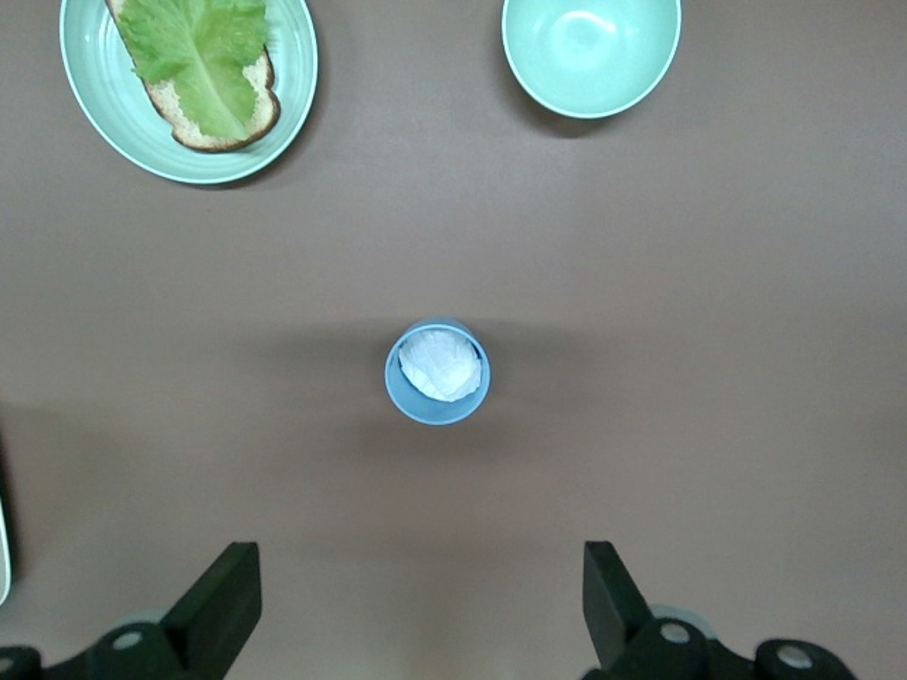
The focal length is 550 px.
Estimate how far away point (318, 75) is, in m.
0.46
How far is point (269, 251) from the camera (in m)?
0.49
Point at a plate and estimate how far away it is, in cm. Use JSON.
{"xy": [108, 91], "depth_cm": 44.4}
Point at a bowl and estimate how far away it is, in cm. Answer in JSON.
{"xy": [587, 57], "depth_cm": 44.5}
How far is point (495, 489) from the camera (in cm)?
54.4
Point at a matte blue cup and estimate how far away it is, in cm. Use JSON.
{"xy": [432, 411], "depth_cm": 43.8}
